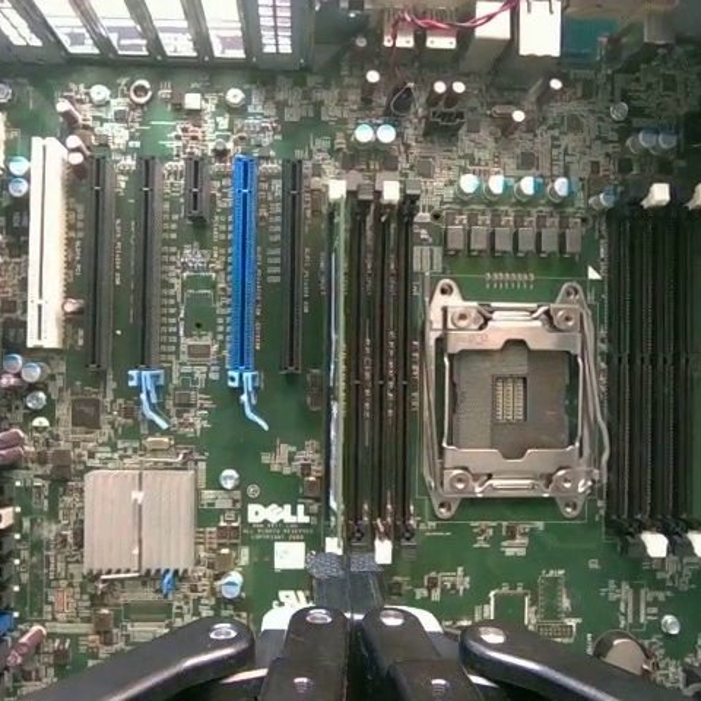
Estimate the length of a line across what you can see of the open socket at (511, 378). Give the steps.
Actual span ≈ 8.4 cm
Opposite edges: (511, 304), (511, 497)
Span in the image = 497 - 304 = 193 px
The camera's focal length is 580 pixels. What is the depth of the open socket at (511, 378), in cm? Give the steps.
Depth = focal length · actual span / span in the image = 580 · 8.4 / 193 = 25.2 cm
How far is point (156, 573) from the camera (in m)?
0.246
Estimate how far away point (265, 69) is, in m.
0.254
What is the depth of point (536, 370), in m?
0.253
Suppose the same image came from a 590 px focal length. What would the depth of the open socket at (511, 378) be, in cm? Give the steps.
Depth = focal length · actual span / span in the image = 590 · 8.4 / 193 = 25.7 cm
